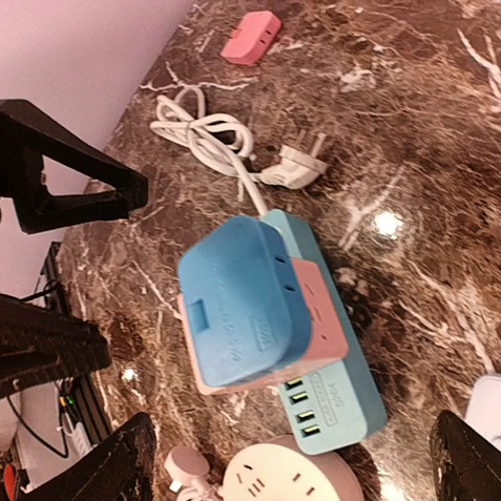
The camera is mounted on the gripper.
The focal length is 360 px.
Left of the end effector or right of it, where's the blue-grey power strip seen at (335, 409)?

right

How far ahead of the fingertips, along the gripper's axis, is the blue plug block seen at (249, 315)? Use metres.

roughly 0.050 m

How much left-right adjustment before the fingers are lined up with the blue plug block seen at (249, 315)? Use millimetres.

17 mm to the left

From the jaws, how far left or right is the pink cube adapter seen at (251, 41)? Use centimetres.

4.4 cm to the left

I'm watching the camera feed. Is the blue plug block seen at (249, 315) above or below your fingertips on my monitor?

above

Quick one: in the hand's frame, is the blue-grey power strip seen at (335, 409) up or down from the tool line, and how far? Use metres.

0.074 m down

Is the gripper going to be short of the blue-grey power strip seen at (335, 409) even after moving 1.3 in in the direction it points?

yes

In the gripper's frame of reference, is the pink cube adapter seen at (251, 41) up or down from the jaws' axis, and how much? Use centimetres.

14.4 cm up

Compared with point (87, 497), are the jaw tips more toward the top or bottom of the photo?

top

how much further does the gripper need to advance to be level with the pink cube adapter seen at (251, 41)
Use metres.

roughly 0.329 m

